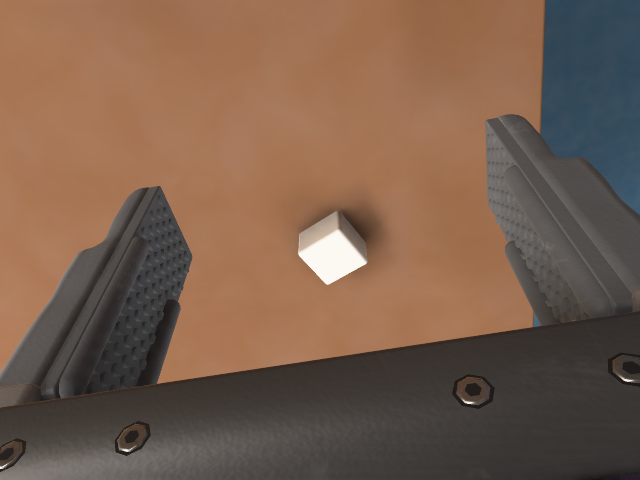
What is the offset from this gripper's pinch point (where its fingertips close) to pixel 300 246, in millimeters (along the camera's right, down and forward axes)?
(-13, 18, 140)

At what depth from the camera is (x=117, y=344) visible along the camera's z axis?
111 mm

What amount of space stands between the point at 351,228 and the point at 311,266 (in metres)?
0.03

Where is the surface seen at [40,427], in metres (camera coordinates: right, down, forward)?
(-0.039, 0.026, 0.070)

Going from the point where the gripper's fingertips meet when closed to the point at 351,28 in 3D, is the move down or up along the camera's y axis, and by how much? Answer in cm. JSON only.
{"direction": "up", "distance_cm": 8.6}

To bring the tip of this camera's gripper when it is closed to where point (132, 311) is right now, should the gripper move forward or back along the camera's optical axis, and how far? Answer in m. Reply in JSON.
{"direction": "back", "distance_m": 0.031}

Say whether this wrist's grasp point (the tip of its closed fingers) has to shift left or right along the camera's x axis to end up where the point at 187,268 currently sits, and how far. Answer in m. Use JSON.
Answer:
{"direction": "left", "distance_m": 0.043}

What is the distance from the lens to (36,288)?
1.088ft

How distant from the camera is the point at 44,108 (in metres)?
0.26

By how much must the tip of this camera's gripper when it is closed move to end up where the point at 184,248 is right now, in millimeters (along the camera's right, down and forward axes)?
(-45, 17, 7)

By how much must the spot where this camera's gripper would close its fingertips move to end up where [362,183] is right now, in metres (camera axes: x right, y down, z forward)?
(0.022, -0.018, 0.134)

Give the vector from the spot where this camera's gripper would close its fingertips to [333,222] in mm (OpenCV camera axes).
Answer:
(6, 4, 135)

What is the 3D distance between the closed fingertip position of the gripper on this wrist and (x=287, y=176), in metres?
0.14

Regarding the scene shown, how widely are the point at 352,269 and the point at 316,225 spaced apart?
3.4cm

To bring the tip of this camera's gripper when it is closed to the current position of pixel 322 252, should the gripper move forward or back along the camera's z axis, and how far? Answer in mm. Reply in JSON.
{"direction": "forward", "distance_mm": 135}

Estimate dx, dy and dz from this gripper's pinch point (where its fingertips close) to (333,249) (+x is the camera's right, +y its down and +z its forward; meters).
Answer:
(0.006, 0.019, 0.134)

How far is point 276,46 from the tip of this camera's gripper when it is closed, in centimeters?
12.2

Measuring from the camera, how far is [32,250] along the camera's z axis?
314mm

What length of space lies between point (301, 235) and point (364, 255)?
1.56 inches

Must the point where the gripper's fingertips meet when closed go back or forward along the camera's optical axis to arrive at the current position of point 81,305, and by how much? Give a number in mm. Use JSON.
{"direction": "back", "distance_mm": 45}
